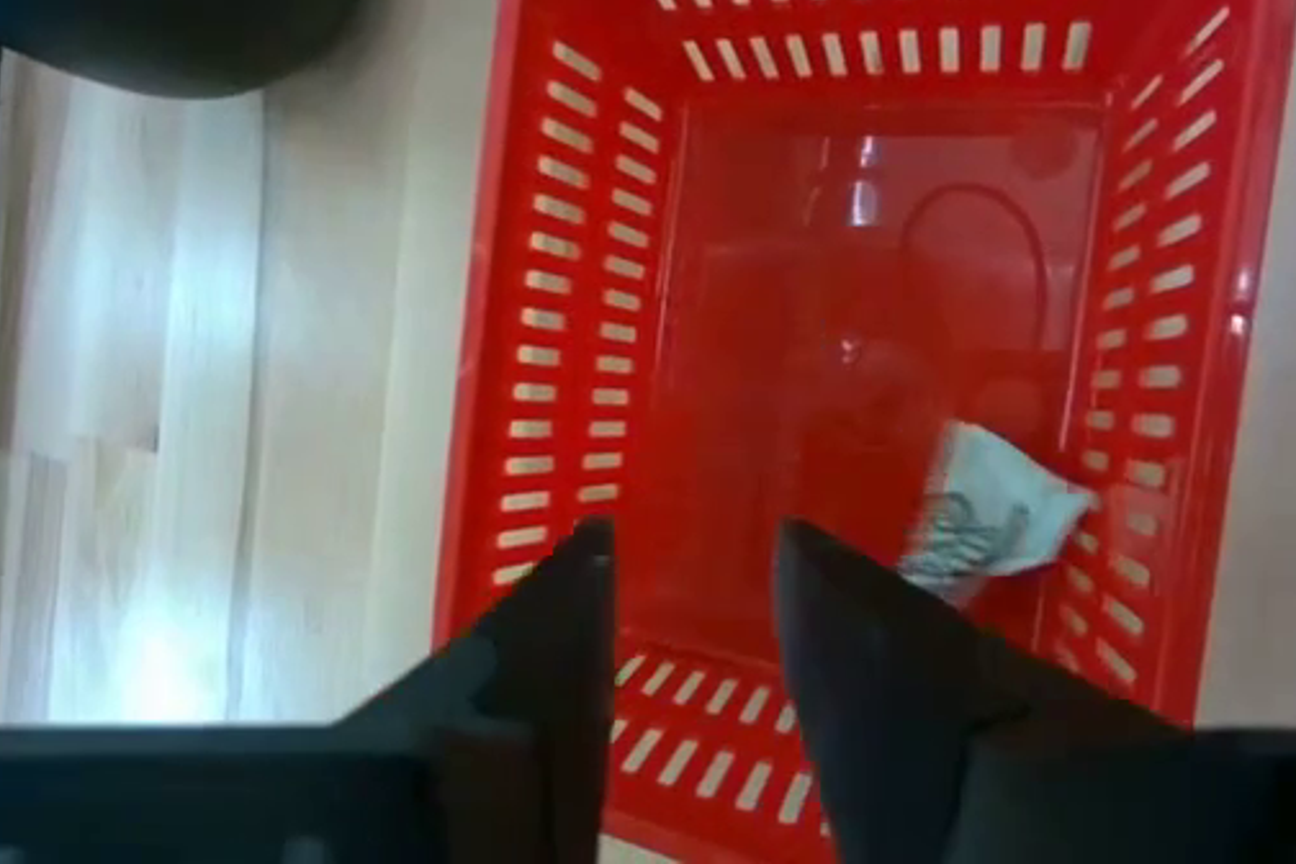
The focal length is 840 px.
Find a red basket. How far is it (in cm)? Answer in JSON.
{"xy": [564, 325], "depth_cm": 16.3}
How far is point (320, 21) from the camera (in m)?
0.209
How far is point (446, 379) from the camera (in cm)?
21.5
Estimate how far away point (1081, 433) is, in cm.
15.1
